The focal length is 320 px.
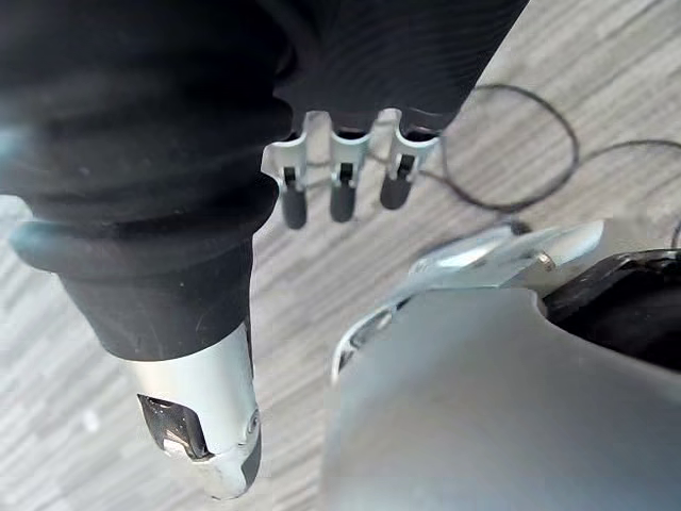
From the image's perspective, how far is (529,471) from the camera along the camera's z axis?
93mm

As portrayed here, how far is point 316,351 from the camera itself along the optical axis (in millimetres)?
651

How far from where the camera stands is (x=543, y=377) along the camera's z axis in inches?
4.59

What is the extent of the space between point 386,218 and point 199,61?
0.590 meters

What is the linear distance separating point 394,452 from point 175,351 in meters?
0.091

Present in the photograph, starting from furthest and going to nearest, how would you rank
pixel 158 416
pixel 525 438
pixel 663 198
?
1. pixel 663 198
2. pixel 525 438
3. pixel 158 416

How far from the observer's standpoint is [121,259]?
5.3 cm

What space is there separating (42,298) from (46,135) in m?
1.195

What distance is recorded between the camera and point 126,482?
79.4 centimetres

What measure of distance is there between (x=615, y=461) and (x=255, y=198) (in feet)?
0.381

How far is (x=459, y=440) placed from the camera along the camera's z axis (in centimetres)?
11.1

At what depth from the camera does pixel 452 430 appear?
115 mm

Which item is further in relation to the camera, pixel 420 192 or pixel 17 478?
pixel 17 478

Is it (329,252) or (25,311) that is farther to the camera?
(25,311)

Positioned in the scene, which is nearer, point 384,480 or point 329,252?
point 384,480

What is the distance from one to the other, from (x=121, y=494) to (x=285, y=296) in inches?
26.65

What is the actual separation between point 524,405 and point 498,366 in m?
0.020

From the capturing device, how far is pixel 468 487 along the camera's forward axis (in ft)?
0.316

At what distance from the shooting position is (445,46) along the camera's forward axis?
0.082 m

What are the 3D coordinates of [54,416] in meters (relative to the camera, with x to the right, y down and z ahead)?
(-0.773, 0.420, 0.882)

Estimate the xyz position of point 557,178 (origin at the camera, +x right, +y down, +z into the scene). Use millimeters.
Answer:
(372, -145, 535)

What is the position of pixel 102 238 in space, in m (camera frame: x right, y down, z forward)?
(-0.037, -0.004, 0.052)

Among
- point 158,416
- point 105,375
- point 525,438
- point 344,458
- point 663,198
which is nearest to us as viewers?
point 158,416
